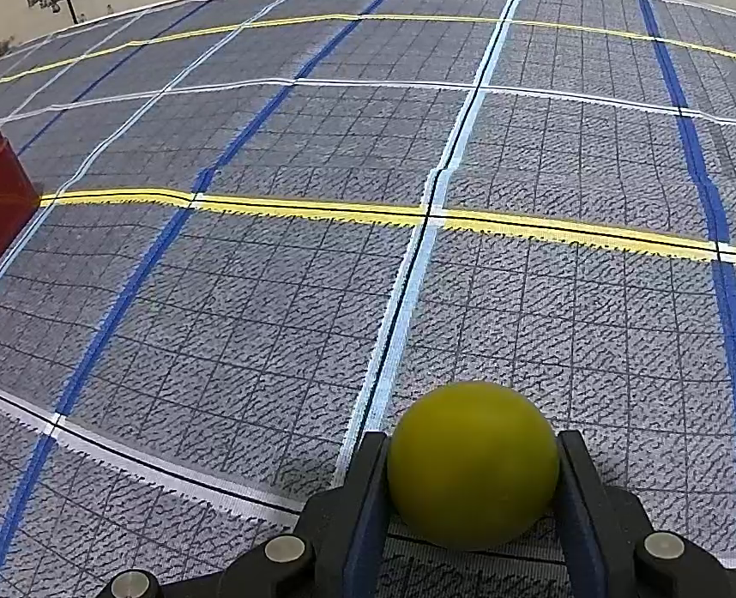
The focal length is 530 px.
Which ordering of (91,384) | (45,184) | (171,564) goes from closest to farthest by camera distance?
(171,564), (91,384), (45,184)

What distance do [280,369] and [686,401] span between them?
0.378 feet

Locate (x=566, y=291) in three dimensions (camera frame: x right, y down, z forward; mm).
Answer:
(60, -3, 153)

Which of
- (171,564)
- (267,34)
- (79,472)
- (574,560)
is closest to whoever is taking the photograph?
(574,560)

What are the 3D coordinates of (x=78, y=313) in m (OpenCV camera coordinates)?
(-0.115, 0.005, 0.185)

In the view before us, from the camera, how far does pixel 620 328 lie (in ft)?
0.46

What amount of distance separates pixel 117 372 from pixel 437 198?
12.9 cm

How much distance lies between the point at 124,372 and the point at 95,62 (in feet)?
1.28

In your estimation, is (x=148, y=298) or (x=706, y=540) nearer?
(x=706, y=540)

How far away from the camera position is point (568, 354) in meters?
0.14

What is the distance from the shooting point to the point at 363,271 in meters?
0.17

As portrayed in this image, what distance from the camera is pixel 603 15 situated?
0.31 m

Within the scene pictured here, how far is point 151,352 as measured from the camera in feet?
0.54

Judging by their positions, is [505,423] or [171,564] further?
[171,564]

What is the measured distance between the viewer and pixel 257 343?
0.526 feet

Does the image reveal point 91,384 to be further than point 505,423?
Yes

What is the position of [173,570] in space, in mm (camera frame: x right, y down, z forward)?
(-53, 68, 116)

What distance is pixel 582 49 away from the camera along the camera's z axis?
0.892 ft

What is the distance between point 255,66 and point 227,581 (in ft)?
1.01

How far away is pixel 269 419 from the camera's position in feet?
0.47

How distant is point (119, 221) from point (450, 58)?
0.641 ft

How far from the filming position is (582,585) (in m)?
0.07

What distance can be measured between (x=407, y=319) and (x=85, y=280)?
0.14 metres
